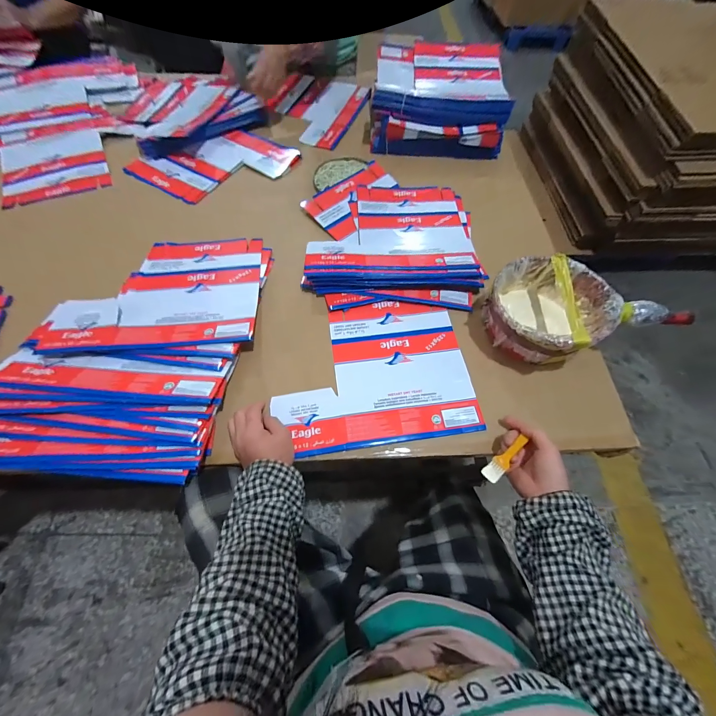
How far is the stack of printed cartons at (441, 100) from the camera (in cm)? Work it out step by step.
Edges: (371, 101), (513, 101)
Actual size across the view: about 39.5 cm
Size in pixels = 513 - 371 = 142 px
Focal length: about 310 px
Distance from the camera = focal length * actual size / size in pixels = 310 * 39.5 / 142 = 86.2 cm
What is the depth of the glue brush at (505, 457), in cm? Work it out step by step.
Edges: (527, 437), (485, 479)
Actual size across the view: about 8.4 cm
Size in pixels = sqrt((527 - 485)^2 + (479 - 437)^2) = 59 px
Distance from the camera = focal length * actual size / size in pixels = 310 * 8.4 / 59 = 44.1 cm
